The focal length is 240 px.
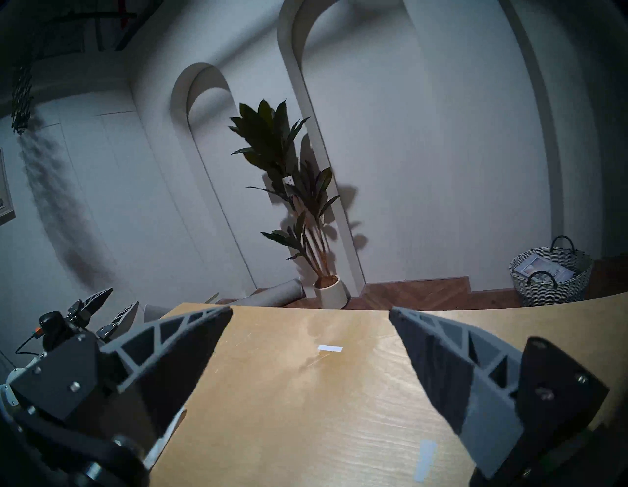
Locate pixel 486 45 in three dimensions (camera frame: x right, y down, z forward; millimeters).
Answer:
(891, -993, 927)

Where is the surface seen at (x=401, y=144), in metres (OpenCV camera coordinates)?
(0.583, -0.628, 1.480)

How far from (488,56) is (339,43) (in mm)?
906

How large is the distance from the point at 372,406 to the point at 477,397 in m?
0.270

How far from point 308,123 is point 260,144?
0.389 m

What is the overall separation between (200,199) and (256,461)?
235.1cm

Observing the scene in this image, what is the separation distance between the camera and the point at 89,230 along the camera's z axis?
66.70 inches

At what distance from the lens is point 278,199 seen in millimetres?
1841

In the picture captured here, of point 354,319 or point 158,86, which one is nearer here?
point 354,319

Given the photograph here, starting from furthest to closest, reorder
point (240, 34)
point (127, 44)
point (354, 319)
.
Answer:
point (127, 44), point (240, 34), point (354, 319)

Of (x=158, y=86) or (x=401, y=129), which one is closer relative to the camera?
(x=401, y=129)

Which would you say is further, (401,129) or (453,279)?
(453,279)

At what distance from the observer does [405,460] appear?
19.5 centimetres

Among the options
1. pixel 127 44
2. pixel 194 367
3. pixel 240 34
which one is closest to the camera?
pixel 194 367

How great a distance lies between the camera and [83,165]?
1.672m

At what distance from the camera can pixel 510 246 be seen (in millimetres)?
1282

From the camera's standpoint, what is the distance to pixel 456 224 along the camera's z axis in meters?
1.509

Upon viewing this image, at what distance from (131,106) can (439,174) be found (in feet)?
9.293

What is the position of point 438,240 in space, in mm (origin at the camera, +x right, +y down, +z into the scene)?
(888, -14, 1603)

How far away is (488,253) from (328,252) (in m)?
1.067

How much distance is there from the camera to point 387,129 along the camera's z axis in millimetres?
1481

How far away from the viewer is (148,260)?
2.096 meters

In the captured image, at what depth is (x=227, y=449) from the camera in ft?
0.863
